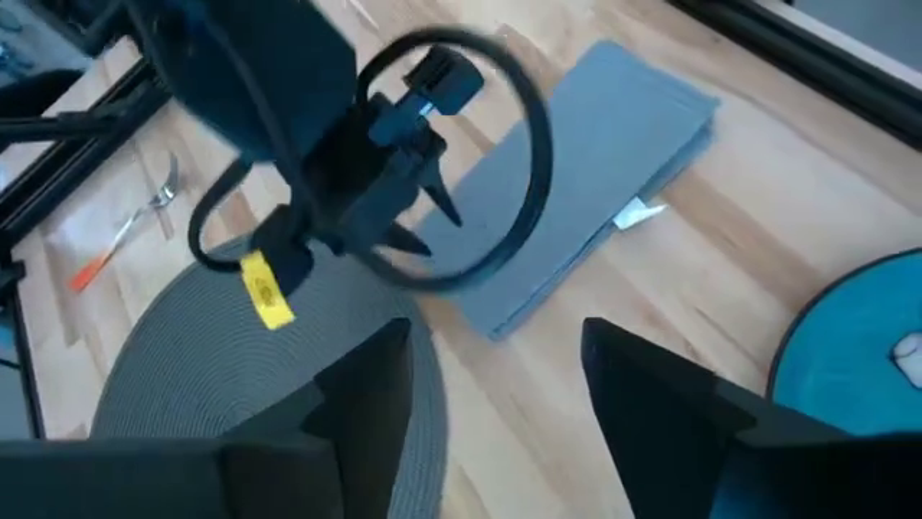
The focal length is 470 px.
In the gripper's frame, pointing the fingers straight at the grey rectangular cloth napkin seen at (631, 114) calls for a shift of 12.1 cm to the right and 3.5 cm up.
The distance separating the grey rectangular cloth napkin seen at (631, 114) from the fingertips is 30.3 cm.
